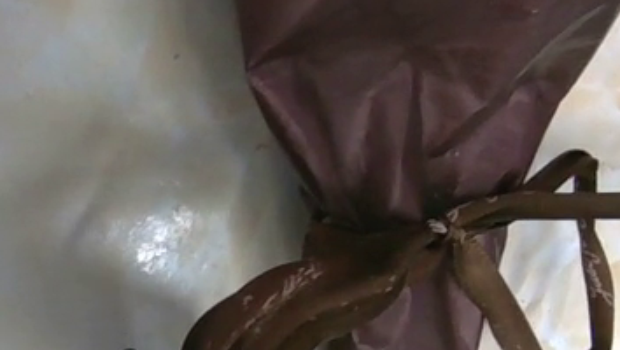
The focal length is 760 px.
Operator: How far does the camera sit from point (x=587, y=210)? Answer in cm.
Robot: That's 17.8 centimetres.
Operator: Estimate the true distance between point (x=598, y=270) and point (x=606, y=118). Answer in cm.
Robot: It comes to 4.0 centimetres.
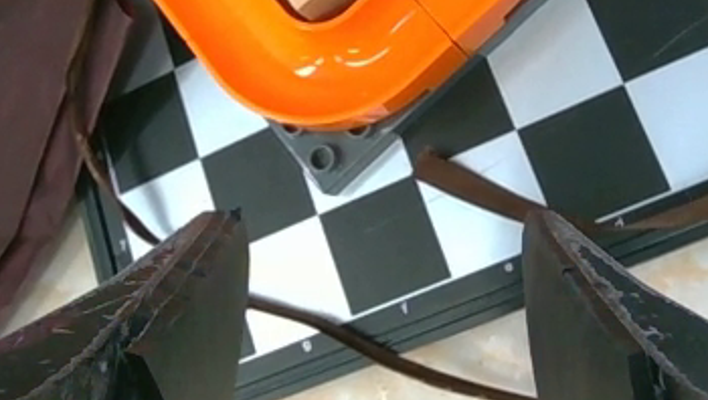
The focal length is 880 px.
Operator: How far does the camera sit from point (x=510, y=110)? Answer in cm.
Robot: That's 27.1 centimetres.
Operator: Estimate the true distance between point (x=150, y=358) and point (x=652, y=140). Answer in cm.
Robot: It comes to 19.8 centimetres.
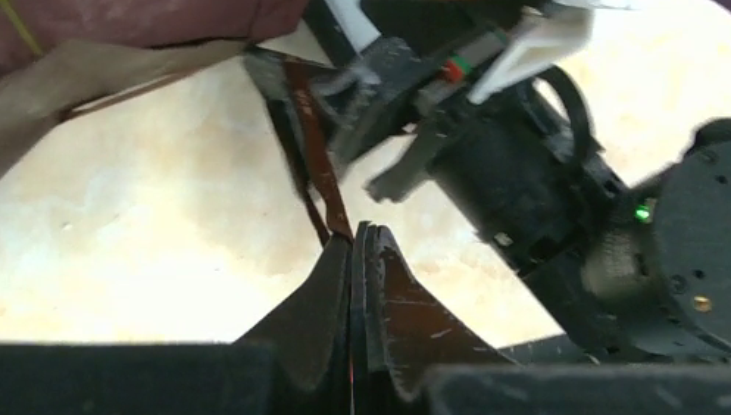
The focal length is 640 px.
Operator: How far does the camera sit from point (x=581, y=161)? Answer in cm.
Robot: That's 23.8 centimetres.
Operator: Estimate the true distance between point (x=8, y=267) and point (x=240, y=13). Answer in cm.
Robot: It comes to 16.1 centimetres.
